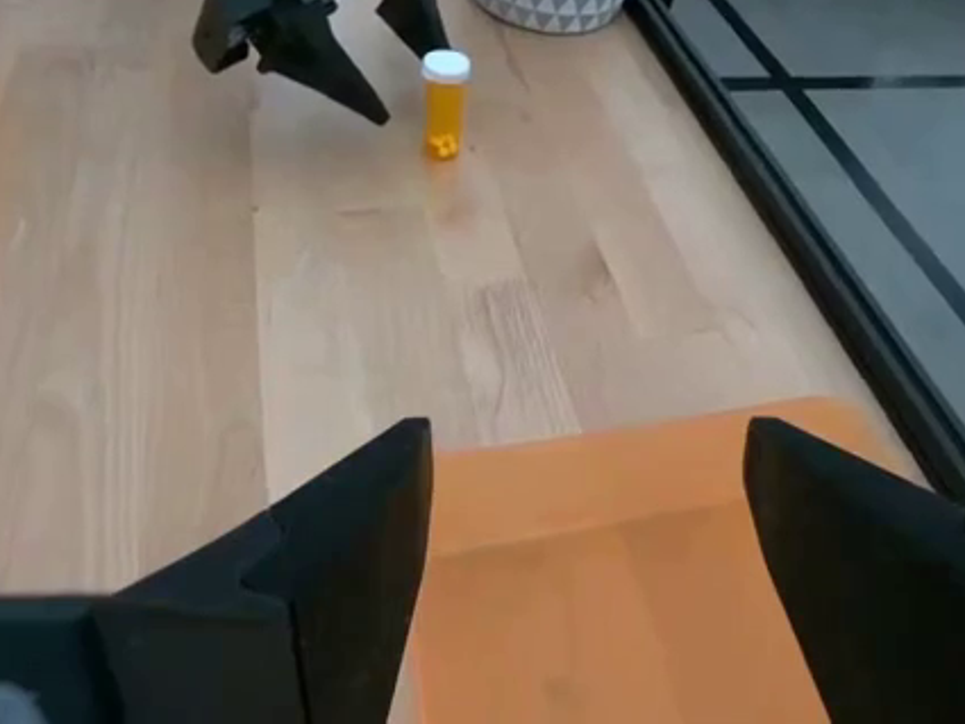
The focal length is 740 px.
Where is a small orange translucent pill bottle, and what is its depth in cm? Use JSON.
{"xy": [446, 64], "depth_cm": 41.0}
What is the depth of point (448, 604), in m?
0.28
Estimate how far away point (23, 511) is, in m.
0.28
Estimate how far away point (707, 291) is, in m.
0.41
